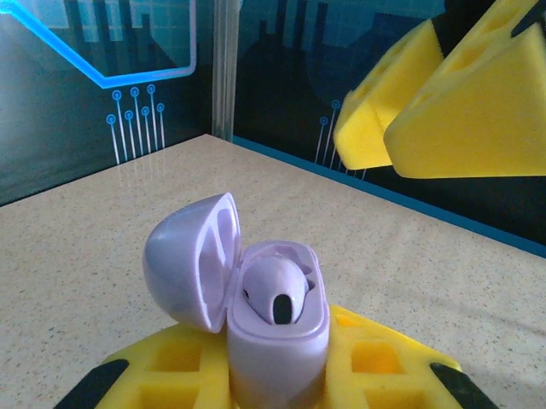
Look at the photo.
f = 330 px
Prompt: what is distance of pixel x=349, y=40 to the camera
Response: Its depth is about 60 cm.

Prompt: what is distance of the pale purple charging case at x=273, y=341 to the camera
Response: Its depth is about 6 cm.

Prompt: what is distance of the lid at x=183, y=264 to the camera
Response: Its depth is about 6 cm.

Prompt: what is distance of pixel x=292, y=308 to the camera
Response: Its depth is about 6 cm.

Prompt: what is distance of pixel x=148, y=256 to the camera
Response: Its depth is about 6 cm.

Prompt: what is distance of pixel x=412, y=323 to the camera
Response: Its depth is about 38 cm.

